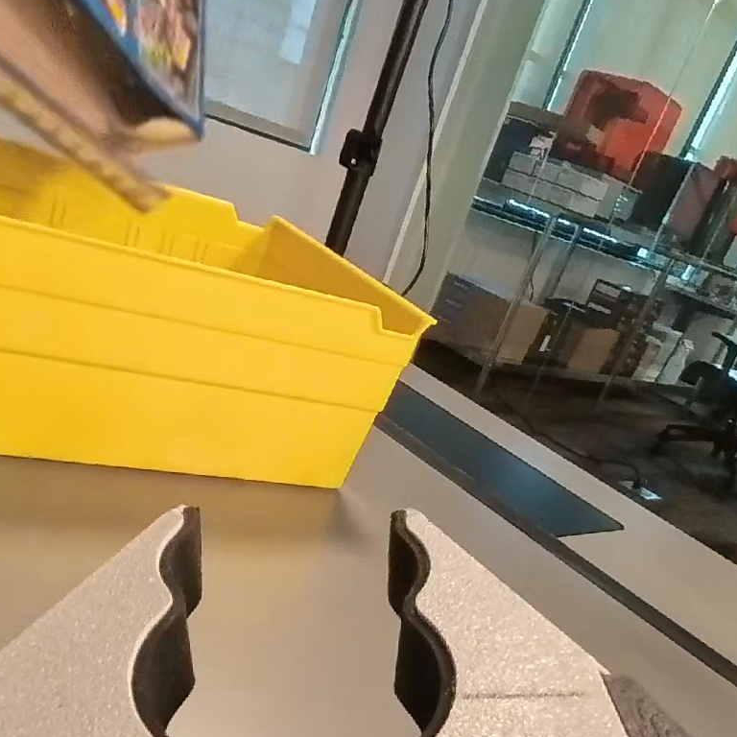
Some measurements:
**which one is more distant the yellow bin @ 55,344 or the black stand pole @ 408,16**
The black stand pole.

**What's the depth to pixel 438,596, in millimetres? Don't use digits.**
One hundred five millimetres.

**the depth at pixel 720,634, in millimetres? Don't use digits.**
Four hundred twenty-three millimetres.

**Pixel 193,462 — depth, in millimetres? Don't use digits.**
Three hundred seventy-six millimetres.

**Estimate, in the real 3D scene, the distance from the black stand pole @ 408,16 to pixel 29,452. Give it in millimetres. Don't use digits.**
Six hundred eighty-seven millimetres.

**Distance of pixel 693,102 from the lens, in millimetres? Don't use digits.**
Five thousand five hundred two millimetres.

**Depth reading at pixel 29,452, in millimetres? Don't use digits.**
Three hundred thirty-seven millimetres.

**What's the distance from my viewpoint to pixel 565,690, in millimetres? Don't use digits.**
Eighty-seven millimetres.

